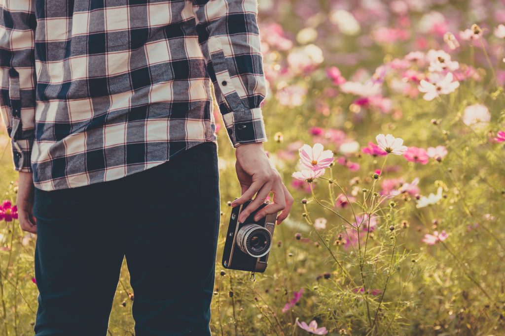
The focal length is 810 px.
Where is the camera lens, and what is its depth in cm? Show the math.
Pixel: (254, 240)
Endpoints: (238, 231), (270, 249)
Size in the image = √((270 - 238)² + (249 - 231)²) = 37 px
Actual size ≈ 6.2 cm
Distance = focal length × actual size / size in the image = 810 × 6.2 / 37 = 135.7 cm
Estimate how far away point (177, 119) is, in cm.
131.2
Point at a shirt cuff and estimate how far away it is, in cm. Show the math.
Pixel: (245, 126)
Endpoints: (224, 123), (265, 129)
Size in the image = √((265 - 224)² + (129 - 123)²) = 41 px
Actual size ≈ 6.8 cm
Distance = focal length × actual size / size in the image = 810 × 6.8 / 41 = 134.3 cm
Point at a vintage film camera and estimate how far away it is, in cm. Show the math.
Pixel: (249, 240)
Endpoints: (240, 270), (266, 200)
Size in the image = √((266 - 240)² + (270 - 200)²) = 75 px
Actual size ≈ 12.9 cm
Distance = focal length × actual size / size in the image = 810 × 12.9 / 75 = 139.3 cm
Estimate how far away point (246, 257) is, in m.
1.441
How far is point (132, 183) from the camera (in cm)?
129.6
